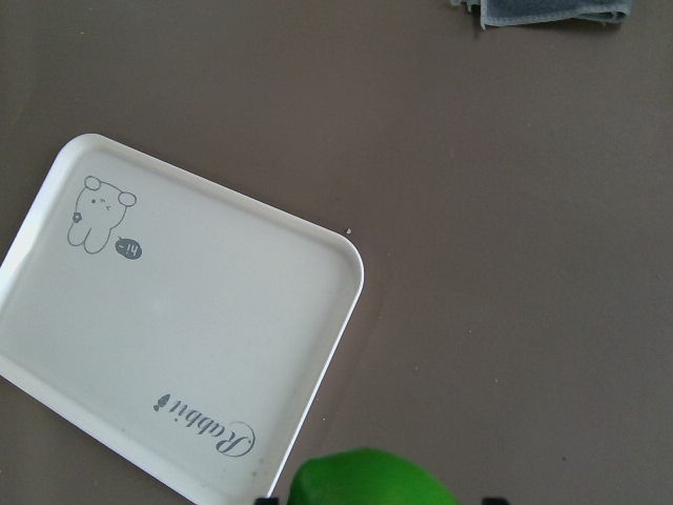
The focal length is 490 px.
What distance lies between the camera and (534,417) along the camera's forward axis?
12.78 inches

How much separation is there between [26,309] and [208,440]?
209mm

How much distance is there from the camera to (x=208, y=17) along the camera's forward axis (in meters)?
0.448

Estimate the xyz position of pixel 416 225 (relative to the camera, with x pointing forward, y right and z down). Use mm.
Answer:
(367, 60, -19)

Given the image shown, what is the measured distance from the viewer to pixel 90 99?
46.1 cm

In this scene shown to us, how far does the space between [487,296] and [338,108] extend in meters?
0.191

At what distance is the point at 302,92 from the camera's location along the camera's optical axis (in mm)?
411

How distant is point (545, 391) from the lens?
32.6 centimetres

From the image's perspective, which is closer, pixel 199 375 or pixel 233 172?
pixel 199 375

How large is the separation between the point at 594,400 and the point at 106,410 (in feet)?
1.195

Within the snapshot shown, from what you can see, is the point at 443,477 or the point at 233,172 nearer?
the point at 443,477

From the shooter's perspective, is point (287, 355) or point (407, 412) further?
point (287, 355)

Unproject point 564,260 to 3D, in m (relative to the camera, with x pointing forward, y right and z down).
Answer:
(0.339, 0.158, 0.007)

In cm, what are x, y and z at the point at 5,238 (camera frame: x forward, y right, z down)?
(45.2, -31.0, -1.2)

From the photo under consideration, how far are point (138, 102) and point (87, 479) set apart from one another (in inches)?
12.81

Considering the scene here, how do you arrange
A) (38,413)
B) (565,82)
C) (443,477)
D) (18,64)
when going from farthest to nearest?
(18,64) > (38,413) > (565,82) > (443,477)

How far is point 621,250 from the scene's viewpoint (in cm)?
33.2

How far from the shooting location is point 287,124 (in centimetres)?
40.8

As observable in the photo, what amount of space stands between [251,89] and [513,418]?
33.2cm

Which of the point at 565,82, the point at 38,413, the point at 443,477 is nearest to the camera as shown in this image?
the point at 443,477

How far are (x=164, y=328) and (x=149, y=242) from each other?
7.6 cm

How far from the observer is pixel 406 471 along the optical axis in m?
0.191

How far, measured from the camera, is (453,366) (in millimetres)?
342
